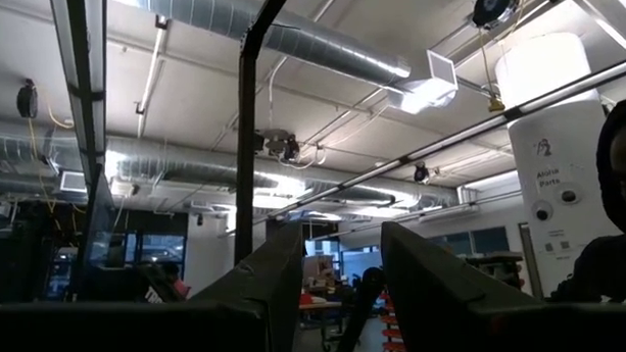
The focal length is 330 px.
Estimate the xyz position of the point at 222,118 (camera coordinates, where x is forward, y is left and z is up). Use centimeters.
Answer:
(322.2, 88.0, 55.4)

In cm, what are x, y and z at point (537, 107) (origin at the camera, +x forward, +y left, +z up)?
(211.3, -145.5, 44.3)

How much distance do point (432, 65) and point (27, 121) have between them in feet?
12.019

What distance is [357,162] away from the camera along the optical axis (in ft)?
13.925

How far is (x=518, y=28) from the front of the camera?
224.5 centimetres

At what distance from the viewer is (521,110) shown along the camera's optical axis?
218.2 centimetres

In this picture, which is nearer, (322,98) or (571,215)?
(571,215)

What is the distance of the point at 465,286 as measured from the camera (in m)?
0.064

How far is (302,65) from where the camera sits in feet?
8.562

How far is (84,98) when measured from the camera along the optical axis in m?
1.901

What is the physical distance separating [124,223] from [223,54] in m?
3.141

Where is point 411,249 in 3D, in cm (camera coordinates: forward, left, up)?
(8.3, -2.5, -1.9)

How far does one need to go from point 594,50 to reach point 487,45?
32.92 inches

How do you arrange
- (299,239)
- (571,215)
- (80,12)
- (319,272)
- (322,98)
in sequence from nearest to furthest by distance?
(299,239)
(80,12)
(571,215)
(322,98)
(319,272)

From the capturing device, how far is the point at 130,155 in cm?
333.6

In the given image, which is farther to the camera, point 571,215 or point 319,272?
point 319,272

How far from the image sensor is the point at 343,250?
456.0cm

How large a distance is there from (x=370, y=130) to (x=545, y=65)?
5.404 feet

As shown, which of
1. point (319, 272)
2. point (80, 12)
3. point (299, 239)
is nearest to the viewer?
point (299, 239)

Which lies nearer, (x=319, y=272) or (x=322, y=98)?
(x=322, y=98)

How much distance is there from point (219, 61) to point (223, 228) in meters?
2.978

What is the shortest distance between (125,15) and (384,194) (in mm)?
3546

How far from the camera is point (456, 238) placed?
4.886 meters
